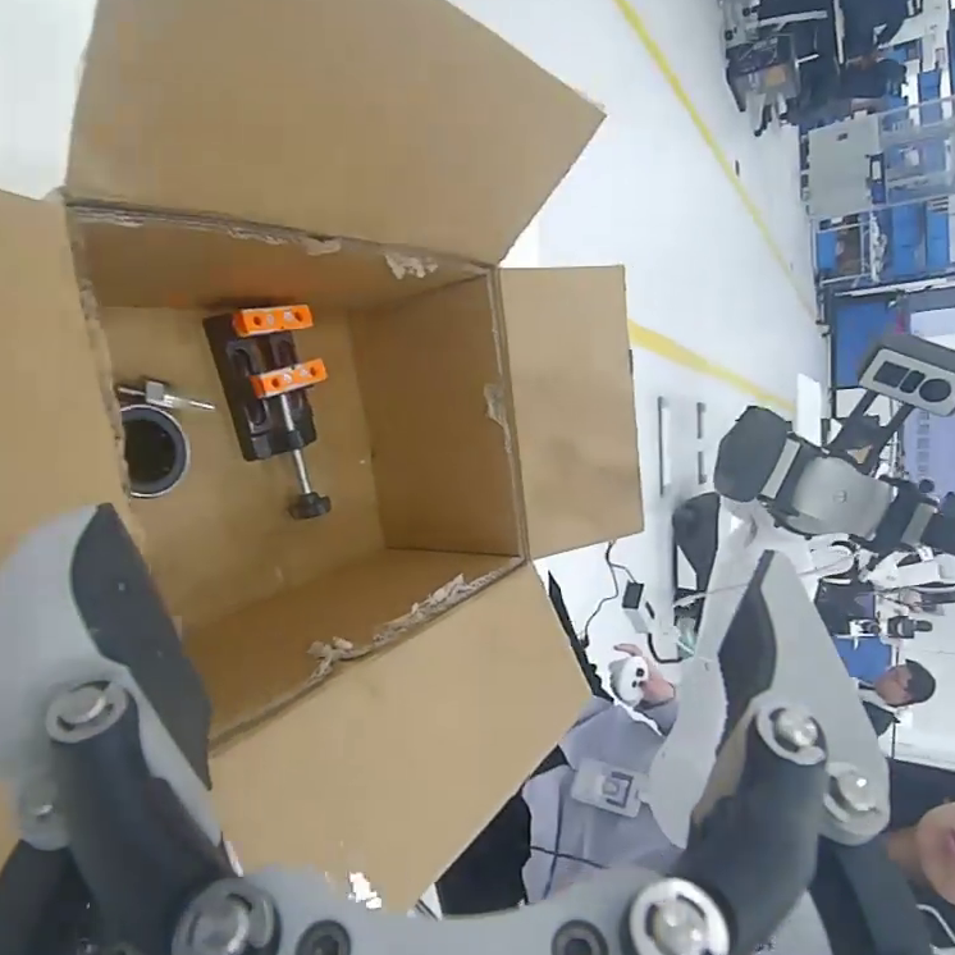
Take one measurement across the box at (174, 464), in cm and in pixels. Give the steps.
Actual span ≈ 31.3 cm
Edges: (99, 2), (238, 852)
Span in pixels = √((238 - 99)² + (852 - 2)²) = 861 px
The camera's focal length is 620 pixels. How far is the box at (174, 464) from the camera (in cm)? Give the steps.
Distance from the camera = focal length × actual span / span in pixels = 620 × 31.3 / 861 = 22.5 cm
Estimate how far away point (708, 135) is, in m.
3.753
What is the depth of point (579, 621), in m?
2.419
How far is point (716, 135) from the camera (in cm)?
387.8
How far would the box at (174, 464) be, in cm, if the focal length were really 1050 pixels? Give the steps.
Distance from the camera = focal length × actual span / span in pixels = 1050 × 31.3 / 861 = 38.2 cm
